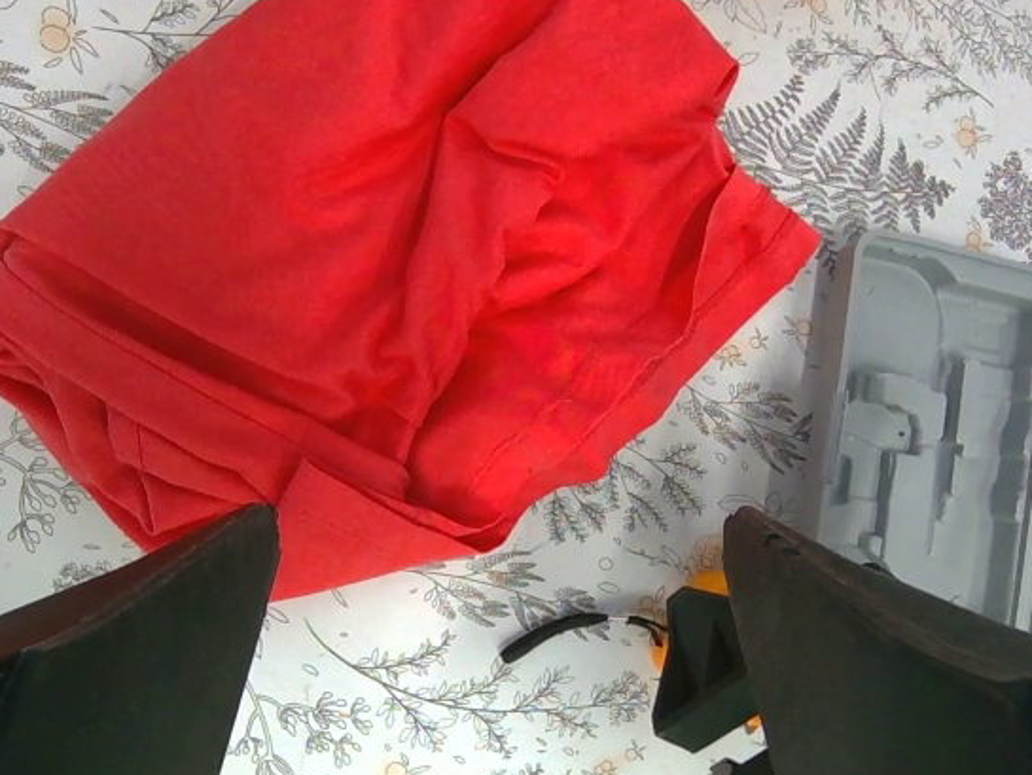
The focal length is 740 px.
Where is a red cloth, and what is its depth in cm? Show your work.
Position in the image: (400, 249)
Edges: (195, 48), (595, 480)
Size in the image = sqrt((595 - 195)^2 + (480 - 48)^2) = 589 px
Physical size ≈ 22.4 cm
Depth = focal length * physical size / size in the image = 740 * 22.4 / 589 = 28.1 cm
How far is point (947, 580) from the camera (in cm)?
37.0
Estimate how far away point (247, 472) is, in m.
0.272
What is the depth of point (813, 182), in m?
0.358
